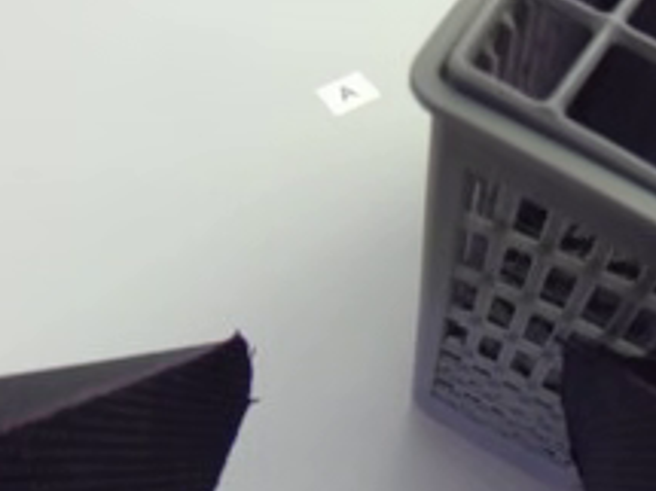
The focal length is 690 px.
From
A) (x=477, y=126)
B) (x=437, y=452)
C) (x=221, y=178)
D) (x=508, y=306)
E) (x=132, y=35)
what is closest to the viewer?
(x=477, y=126)

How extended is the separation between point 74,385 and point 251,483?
4.25 inches

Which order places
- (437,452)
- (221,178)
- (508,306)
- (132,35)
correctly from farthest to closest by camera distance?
(132,35)
(221,178)
(437,452)
(508,306)

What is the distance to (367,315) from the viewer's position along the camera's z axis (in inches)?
7.66

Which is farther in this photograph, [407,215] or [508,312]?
[407,215]

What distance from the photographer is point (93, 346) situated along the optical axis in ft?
0.635

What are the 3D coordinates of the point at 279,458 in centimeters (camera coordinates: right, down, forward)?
(-1.4, 5.6, 17.5)

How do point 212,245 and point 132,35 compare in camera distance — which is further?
point 132,35

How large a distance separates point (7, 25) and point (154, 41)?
76mm

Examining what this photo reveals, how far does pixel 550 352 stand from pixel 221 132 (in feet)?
0.515

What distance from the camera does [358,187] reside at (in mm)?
217

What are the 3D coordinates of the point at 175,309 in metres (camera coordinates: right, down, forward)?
(-0.045, 0.019, 0.199)

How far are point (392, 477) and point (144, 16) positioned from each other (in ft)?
0.658

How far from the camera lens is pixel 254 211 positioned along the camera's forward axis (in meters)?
0.214

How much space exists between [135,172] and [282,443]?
103 millimetres

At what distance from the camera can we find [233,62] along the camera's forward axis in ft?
0.815

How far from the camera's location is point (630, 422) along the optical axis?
72mm

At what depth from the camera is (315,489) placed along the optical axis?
17.0 centimetres

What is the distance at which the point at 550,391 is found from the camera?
0.114 metres

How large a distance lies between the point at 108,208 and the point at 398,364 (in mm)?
105

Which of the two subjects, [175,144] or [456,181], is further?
[175,144]

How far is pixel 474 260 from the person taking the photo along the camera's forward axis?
0.096m

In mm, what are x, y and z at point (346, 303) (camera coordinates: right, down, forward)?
(5, 17, 197)
